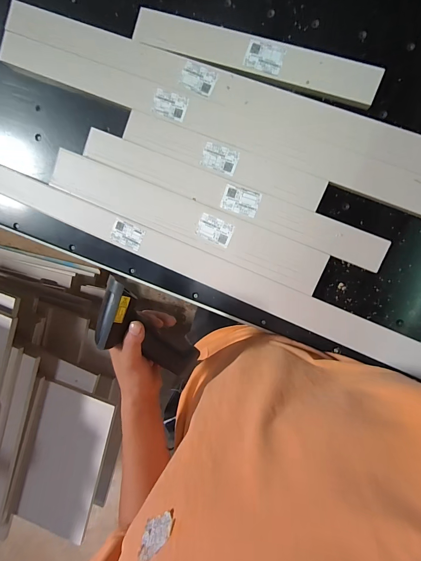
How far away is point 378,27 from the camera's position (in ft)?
1.463

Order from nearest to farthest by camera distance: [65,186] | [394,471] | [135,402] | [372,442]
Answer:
[394,471], [372,442], [135,402], [65,186]

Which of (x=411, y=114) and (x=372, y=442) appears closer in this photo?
(x=372, y=442)

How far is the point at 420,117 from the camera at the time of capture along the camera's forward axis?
1.474 feet

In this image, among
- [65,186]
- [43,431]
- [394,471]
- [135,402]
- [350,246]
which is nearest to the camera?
[394,471]

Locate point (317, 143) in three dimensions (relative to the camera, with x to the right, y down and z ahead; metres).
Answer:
(0.160, -0.205, 0.455)

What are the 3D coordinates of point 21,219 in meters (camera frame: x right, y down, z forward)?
(-0.371, -0.120, 0.599)

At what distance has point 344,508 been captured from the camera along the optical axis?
19.8 centimetres

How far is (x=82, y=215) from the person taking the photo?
20.99 inches

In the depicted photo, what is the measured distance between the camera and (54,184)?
0.545 m

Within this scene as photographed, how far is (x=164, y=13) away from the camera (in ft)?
1.598

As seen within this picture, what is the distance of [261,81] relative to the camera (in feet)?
1.520

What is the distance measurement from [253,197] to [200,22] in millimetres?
286

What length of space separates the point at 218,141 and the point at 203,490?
0.460 meters

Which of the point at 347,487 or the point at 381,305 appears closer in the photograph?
the point at 347,487

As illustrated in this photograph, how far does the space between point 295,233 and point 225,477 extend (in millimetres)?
348

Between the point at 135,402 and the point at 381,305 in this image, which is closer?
the point at 135,402

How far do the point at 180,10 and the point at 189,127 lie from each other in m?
0.185

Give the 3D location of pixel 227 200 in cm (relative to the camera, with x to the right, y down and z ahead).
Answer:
(2.7, -12.9, 49.2)

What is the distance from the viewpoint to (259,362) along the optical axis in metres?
0.442

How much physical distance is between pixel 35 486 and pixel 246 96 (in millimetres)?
1166

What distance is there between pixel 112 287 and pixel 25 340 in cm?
72.9

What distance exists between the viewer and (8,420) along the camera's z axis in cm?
81.2
